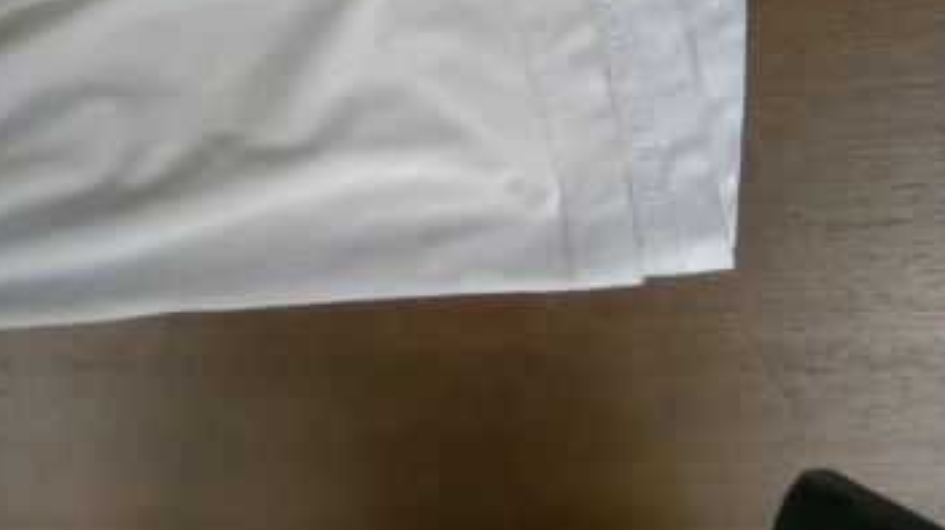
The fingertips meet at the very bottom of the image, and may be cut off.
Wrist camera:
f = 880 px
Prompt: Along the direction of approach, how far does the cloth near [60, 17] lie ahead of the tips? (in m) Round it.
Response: ~0.20 meters

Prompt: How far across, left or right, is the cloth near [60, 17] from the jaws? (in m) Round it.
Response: 0.10 meters to the left

